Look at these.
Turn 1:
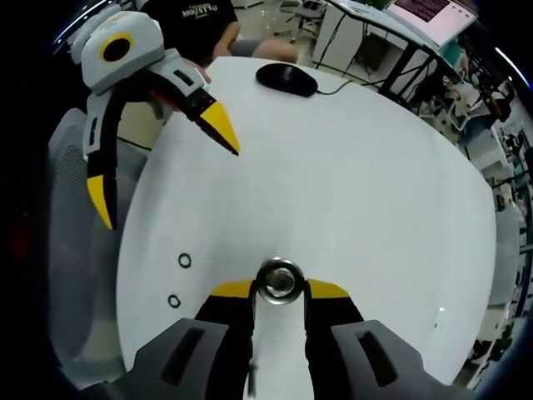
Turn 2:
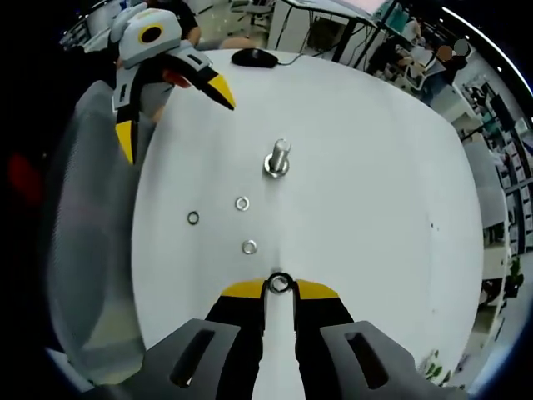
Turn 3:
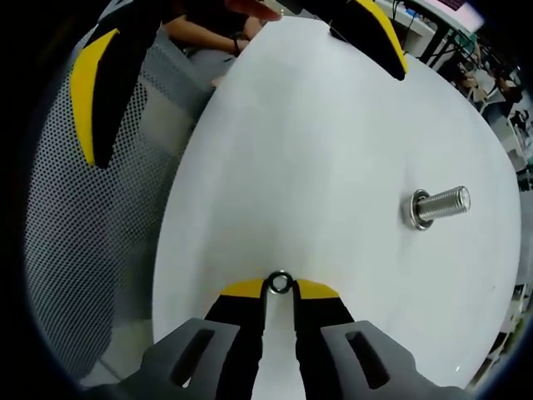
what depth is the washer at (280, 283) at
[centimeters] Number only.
12.1
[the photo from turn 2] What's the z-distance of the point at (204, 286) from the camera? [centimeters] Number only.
20.5
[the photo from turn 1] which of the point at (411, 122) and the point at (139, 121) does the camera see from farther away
point at (139, 121)
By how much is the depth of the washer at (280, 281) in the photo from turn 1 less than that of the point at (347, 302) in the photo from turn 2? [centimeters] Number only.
9.5
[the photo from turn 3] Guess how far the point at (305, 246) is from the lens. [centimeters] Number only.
12.7
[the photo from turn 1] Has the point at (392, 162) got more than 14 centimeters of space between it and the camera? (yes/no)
yes
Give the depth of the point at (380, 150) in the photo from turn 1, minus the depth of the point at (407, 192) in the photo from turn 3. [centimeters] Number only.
11.1
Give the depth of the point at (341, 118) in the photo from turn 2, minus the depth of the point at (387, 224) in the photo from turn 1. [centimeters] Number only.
8.8
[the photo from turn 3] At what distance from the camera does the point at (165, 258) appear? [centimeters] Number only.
12.8
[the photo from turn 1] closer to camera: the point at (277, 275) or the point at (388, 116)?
point at (277, 275)
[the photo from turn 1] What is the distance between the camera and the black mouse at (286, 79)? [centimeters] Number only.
24.0
